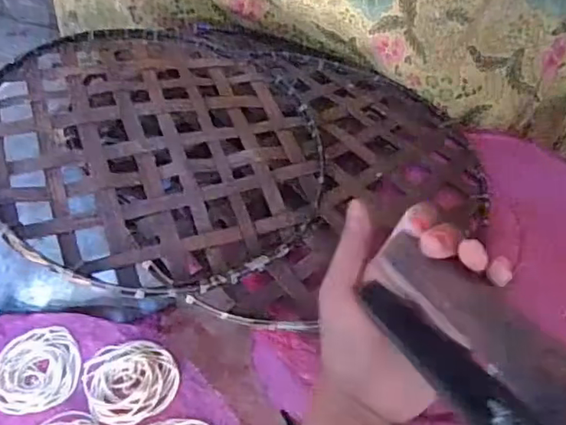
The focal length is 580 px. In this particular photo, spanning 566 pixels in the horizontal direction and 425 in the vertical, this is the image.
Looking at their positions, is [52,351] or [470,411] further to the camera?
[52,351]

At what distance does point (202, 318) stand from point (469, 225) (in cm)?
28.9

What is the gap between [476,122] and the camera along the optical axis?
0.709 metres

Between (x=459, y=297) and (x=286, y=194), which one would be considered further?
(x=286, y=194)

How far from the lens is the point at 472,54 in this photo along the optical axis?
2.164 ft

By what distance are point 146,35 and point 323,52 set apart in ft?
0.862

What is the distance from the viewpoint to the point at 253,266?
53.6 cm

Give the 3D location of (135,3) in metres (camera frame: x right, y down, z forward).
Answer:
(-0.222, -0.315, 0.863)

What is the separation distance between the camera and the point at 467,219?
23.95 inches

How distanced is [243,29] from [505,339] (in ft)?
2.313

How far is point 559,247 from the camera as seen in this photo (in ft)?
1.858

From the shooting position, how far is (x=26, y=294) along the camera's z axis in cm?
55.9

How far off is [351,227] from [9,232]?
305mm

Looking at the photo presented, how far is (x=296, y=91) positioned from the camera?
696 mm

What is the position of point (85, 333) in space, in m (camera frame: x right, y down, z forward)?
(-0.180, 0.110, 0.533)

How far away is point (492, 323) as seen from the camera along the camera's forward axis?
0.942 feet

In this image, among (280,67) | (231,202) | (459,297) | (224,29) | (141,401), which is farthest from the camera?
(224,29)

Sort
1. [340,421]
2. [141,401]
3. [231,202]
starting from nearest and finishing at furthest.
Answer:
[340,421] < [141,401] < [231,202]

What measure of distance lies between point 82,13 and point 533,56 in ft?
2.205

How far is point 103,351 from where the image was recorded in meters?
0.525

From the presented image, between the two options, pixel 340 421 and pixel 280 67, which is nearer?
pixel 340 421

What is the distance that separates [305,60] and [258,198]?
0.281 metres

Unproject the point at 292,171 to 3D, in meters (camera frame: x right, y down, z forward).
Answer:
(0.010, -0.043, 0.603)
